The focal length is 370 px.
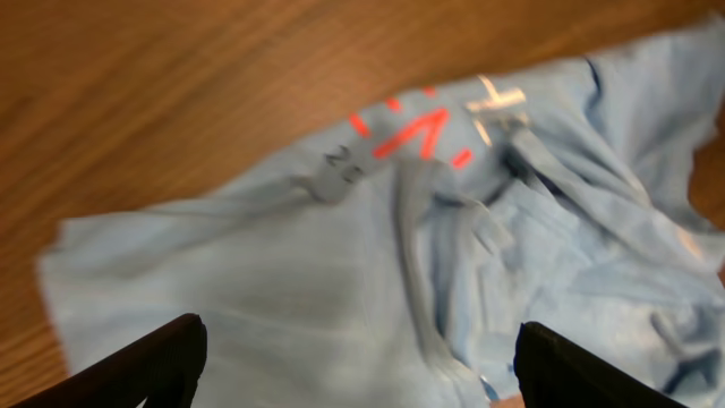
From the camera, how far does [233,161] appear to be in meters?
0.227

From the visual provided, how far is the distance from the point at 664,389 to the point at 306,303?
24.2 cm

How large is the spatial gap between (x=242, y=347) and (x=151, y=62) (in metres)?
0.182

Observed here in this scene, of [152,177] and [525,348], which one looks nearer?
[525,348]

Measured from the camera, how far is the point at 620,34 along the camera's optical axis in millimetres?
258

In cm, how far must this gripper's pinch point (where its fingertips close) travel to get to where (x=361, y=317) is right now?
14.1

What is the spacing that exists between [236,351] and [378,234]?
115 mm

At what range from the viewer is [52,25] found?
0.698 feet

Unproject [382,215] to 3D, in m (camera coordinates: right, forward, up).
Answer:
(0.011, 0.219, -0.006)

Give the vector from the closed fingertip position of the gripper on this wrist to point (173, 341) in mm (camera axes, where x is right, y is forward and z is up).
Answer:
(-41, -15, 4)

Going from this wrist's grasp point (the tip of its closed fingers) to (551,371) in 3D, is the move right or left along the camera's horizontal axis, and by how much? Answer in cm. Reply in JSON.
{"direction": "right", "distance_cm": 4.1}

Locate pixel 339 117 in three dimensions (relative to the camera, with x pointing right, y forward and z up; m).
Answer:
(-0.015, 0.234, 0.056)

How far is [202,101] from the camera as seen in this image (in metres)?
0.224

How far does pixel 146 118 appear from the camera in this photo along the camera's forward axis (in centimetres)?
22.0

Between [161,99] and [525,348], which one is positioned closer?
[525,348]

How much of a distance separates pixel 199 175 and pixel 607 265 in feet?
0.884

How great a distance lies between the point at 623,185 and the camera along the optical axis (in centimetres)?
21.7

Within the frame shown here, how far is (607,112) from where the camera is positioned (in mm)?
228

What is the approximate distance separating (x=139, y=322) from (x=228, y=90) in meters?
0.151

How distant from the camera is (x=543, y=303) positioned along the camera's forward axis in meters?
0.239

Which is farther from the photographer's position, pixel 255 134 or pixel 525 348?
pixel 255 134

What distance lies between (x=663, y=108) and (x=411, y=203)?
0.179m

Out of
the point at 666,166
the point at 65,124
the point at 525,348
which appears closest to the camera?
the point at 525,348

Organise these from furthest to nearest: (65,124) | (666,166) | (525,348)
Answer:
(666,166) > (65,124) > (525,348)

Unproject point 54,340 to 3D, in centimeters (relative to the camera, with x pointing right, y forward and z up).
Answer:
(-18.2, 21.5, -8.0)

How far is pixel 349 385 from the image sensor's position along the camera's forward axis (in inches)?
9.06

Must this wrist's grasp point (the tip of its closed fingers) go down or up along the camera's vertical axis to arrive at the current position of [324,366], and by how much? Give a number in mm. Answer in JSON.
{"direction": "down", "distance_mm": 68}
